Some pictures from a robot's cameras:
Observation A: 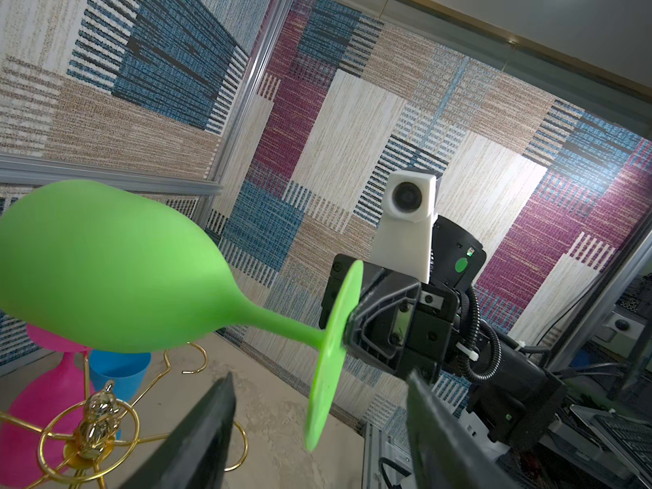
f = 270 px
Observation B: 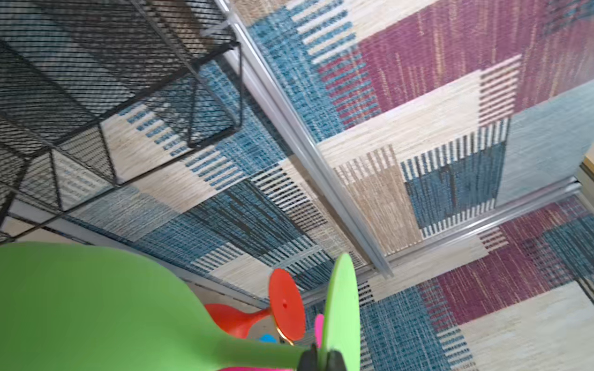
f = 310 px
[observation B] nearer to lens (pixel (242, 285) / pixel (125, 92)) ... Pixel (125, 92)
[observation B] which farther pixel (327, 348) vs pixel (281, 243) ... Pixel (281, 243)
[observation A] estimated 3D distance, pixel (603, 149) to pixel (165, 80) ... 95.1 centimetres
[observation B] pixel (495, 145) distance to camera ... 60.9 centimetres
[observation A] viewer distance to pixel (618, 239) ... 64.9 centimetres
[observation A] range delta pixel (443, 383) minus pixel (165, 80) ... 25.1 centimetres
